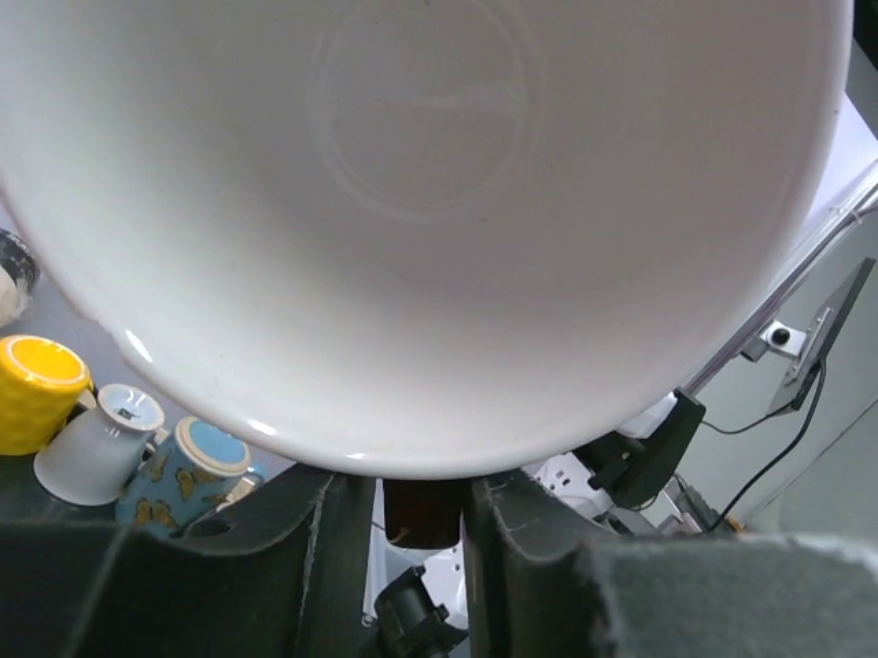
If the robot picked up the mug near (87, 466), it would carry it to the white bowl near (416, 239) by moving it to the right in the frame.
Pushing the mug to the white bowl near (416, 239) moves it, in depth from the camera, closer
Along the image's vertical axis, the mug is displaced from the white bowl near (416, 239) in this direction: down.
